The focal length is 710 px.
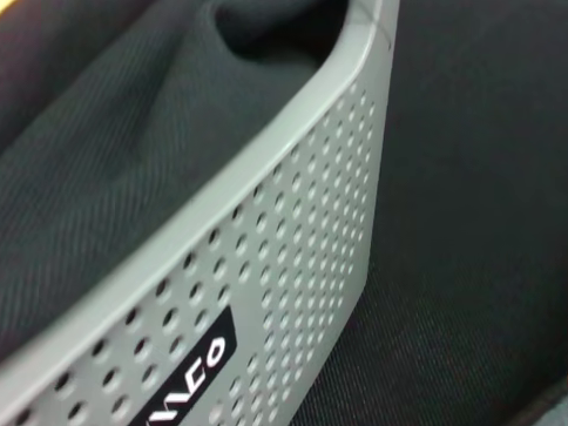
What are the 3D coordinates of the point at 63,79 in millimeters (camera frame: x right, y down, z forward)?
(-46, -28, 151)

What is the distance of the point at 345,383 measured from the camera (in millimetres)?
273

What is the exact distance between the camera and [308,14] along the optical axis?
20.0 cm

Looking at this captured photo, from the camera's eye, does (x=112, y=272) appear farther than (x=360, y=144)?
No

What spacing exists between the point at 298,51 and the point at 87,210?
0.08 metres

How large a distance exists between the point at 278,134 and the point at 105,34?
0.149 ft

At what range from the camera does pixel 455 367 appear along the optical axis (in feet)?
0.91

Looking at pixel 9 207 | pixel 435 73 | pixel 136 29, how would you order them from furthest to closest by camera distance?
pixel 435 73
pixel 136 29
pixel 9 207

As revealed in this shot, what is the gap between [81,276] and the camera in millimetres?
132

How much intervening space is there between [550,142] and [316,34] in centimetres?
21.8

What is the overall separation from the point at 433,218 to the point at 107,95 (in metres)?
0.22

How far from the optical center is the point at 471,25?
0.47m

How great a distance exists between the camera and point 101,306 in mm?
134

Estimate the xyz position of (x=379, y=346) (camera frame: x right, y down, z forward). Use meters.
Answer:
(0.038, 0.054, 0.286)

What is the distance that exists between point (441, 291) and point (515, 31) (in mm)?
226

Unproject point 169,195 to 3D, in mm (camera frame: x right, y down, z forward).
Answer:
(-24, -4, 147)

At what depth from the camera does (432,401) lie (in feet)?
0.88

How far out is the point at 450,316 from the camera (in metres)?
0.30

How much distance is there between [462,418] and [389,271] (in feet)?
0.24

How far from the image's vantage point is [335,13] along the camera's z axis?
0.664ft

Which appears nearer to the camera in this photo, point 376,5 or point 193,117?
point 193,117

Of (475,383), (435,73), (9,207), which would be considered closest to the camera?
(9,207)
